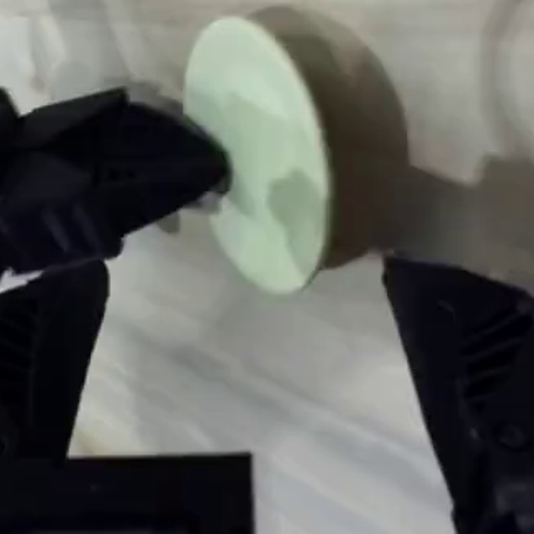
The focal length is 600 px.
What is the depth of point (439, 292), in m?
0.16
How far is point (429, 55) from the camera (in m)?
0.21
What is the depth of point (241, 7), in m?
0.26
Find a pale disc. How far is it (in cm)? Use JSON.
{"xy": [248, 98], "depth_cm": 24.8}
